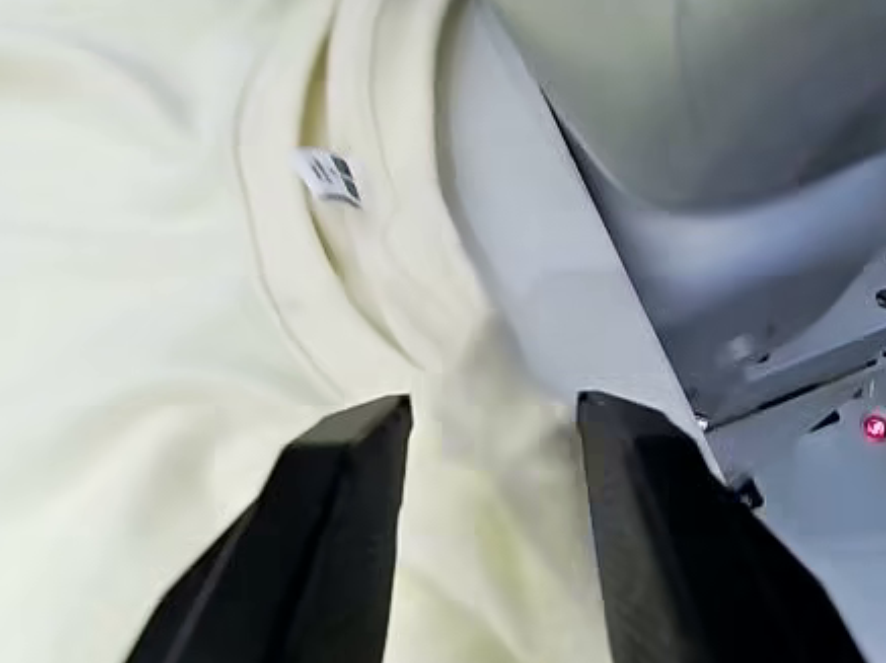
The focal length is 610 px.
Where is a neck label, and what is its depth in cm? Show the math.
Position in the image: (329, 175)
Endpoints: (295, 169), (357, 181)
Size in pixels = sqrt((357 - 295)**2 + (181 - 169)**2) = 63 px
Physical size ~ 1.8 cm
Depth = focal length * physical size / size in pixels = 610 * 1.8 / 63 = 17.4 cm
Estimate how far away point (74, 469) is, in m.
0.145
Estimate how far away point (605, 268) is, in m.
0.151
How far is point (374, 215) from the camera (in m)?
0.158
